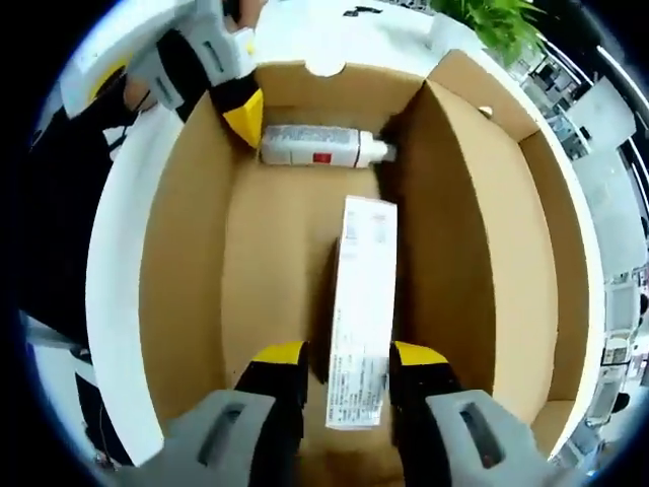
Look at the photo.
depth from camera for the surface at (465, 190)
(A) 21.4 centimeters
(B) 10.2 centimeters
(B) 10.2 centimeters
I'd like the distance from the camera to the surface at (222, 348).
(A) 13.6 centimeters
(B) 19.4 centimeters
(A) 13.6 centimeters
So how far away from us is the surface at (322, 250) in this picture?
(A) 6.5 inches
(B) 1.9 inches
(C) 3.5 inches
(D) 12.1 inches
(A) 6.5 inches
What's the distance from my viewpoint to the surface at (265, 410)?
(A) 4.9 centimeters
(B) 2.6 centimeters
(A) 4.9 centimeters
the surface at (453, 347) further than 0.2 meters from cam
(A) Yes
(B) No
(B) No
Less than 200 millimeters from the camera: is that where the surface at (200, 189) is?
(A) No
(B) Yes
(B) Yes
